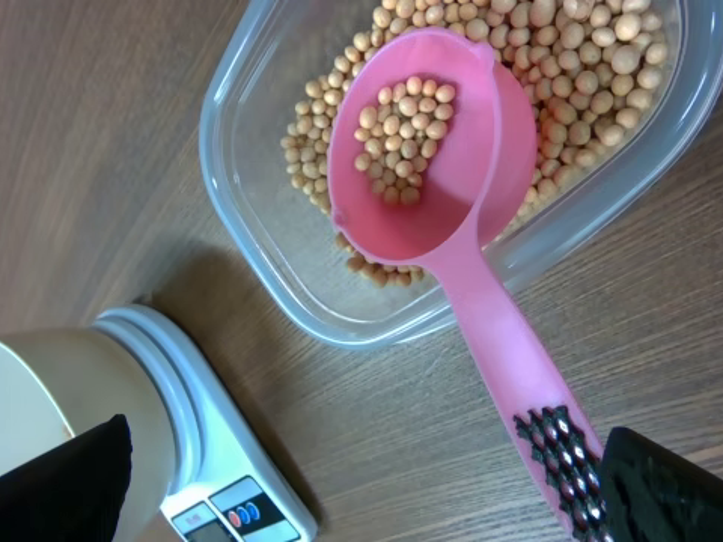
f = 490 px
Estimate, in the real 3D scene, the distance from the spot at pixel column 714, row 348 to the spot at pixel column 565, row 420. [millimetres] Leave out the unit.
98

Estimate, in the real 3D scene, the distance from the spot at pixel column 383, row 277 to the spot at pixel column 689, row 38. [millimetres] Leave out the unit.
122

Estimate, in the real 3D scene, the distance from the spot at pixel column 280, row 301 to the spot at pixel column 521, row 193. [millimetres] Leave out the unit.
95

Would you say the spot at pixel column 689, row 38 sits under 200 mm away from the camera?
Yes.

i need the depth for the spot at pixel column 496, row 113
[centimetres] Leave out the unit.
12.9

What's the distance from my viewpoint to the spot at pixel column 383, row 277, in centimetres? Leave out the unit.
19.2

